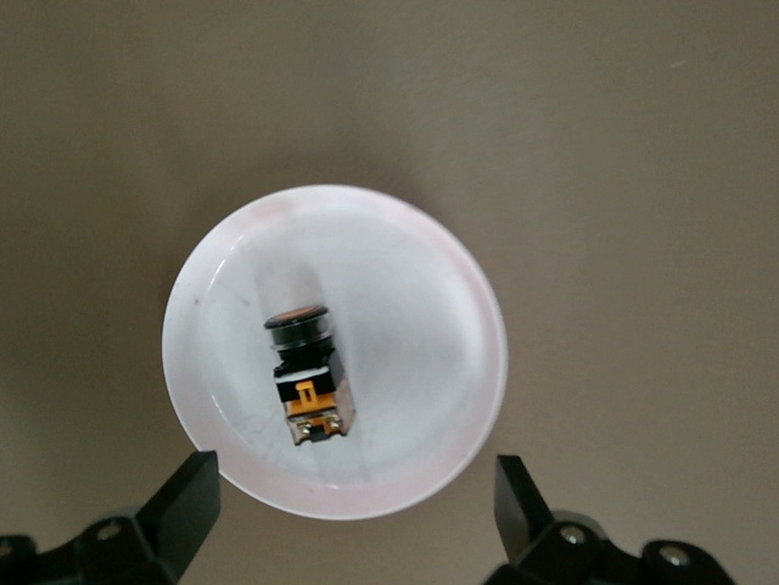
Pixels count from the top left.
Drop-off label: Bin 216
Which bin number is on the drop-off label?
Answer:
Bin 216
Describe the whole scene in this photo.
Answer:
A round white plate sits on a plain brownish-grey surface, with a small black and orange push-button switch lying on it. Two black gripper fingers reach in from the bottom corners.
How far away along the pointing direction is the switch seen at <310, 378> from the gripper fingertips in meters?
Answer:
0.069
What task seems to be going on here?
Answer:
Picking or placing a small part
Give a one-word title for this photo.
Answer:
Gripper
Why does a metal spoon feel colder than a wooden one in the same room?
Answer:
Metal conducts heat away from your hand faster than wood does.
